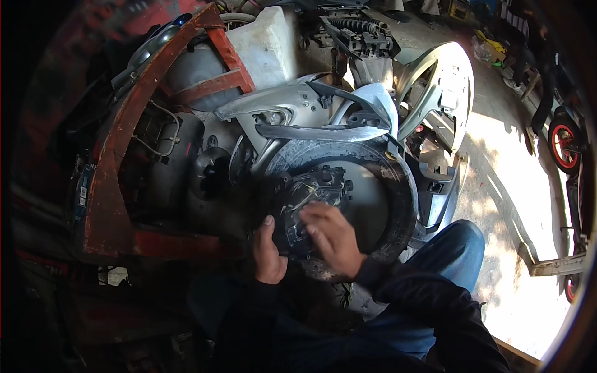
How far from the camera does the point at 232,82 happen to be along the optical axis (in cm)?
73.3

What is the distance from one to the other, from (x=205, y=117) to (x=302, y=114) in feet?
2.27

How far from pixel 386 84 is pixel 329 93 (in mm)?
231

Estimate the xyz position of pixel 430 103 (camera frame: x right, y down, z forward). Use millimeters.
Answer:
(463, -320, 518)

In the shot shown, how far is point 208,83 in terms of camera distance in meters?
0.71

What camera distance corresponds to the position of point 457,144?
63.1cm

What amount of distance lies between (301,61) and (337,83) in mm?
340

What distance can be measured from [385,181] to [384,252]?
25.7cm

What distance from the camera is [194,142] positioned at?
77.6 cm

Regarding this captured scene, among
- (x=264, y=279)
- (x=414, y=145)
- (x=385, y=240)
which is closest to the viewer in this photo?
(x=264, y=279)

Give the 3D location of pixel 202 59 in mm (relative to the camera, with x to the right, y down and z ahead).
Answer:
(-469, -627, 651)

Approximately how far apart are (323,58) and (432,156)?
0.88 meters

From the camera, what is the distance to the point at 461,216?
65.1 centimetres

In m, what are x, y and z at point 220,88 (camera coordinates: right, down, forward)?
(-0.388, -0.496, 0.751)

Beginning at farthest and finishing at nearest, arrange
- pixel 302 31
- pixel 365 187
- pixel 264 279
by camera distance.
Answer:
1. pixel 302 31
2. pixel 365 187
3. pixel 264 279

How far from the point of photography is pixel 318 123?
75.6cm

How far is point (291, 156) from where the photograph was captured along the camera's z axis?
2.003 feet

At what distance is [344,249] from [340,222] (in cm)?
4.5

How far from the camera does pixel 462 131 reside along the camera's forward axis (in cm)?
56.5

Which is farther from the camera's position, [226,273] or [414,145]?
[414,145]

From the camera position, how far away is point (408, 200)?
0.52 m

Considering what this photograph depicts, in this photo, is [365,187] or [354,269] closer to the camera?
[354,269]

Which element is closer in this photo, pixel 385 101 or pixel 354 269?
pixel 354 269
